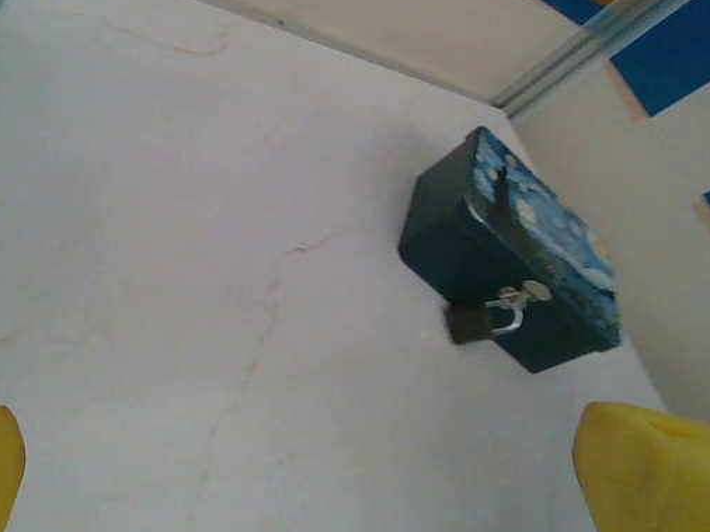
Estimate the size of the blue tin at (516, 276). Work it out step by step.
Physical span ≈ 19.0 cm
Edges: (442, 159), (569, 360)
Span in the image = √((569 - 442)² + (360 - 159)²) = 238 px
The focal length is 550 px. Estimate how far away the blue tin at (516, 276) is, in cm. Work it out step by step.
Distance = focal length × physical span / span in the image = 550 × 19.0 / 238 = 43.9 cm
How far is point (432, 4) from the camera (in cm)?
58.8
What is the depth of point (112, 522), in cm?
22.4
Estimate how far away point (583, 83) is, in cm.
72.9
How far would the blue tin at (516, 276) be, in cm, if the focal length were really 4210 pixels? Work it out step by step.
Distance = focal length × physical span / span in the image = 4210 × 19.0 / 238 = 336.1 cm
